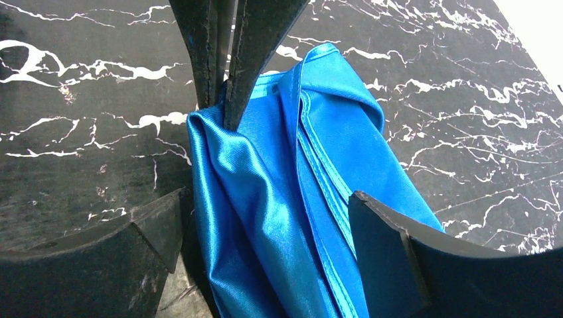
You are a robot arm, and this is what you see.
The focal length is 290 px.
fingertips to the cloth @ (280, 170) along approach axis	2.3 cm
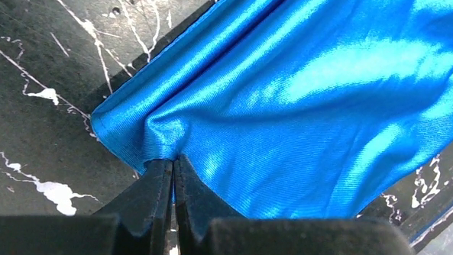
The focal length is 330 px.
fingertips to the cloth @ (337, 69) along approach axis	5.4 cm
